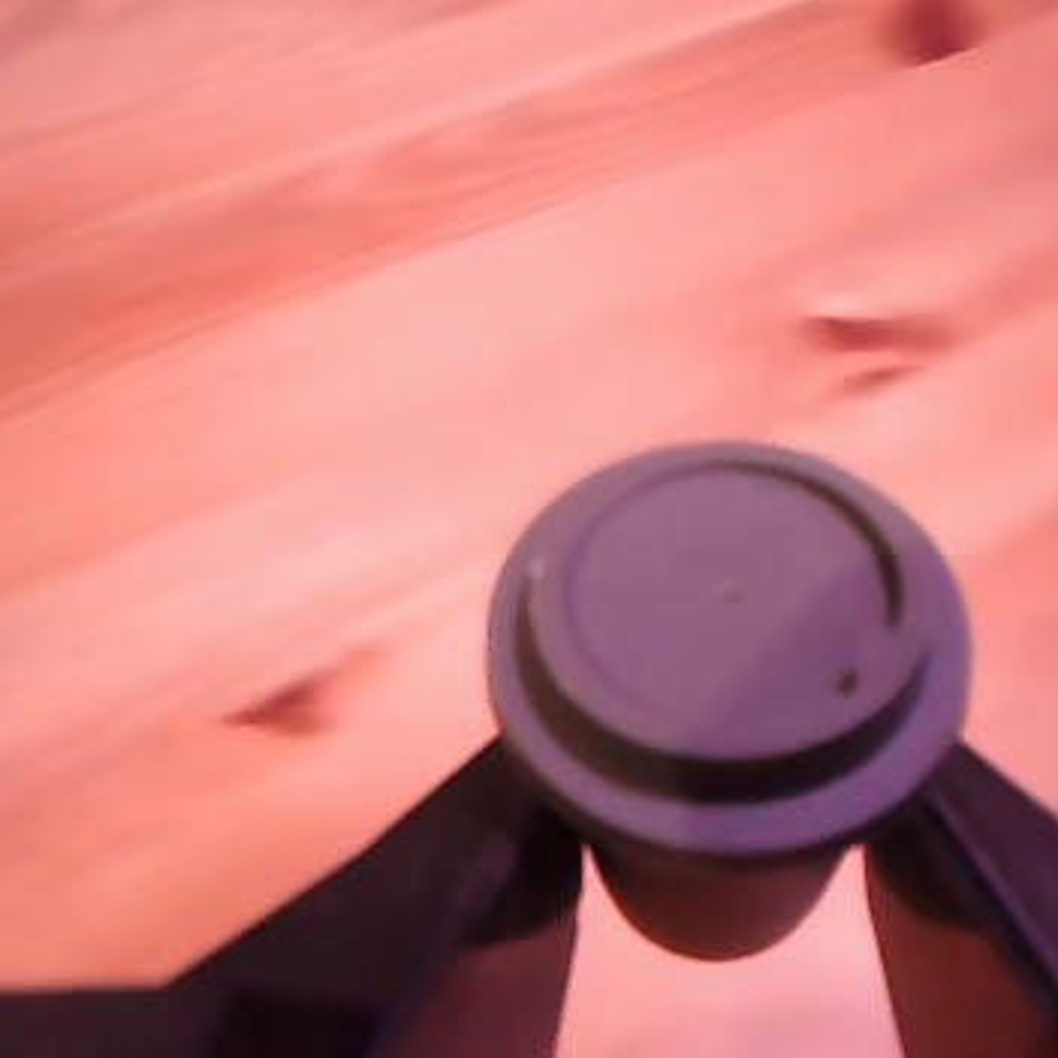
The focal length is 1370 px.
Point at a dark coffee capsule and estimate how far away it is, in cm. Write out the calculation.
Location: (727, 664)
Edge pixels: (486, 655), (969, 655)
Apparent size = 969 - 486 = 483 px
True size ≈ 3.2 cm
Depth = focal length * true size / apparent size = 1370 * 3.2 / 483 = 9.1 cm
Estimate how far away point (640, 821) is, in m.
0.09
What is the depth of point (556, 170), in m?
0.36
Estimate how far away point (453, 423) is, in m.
0.29
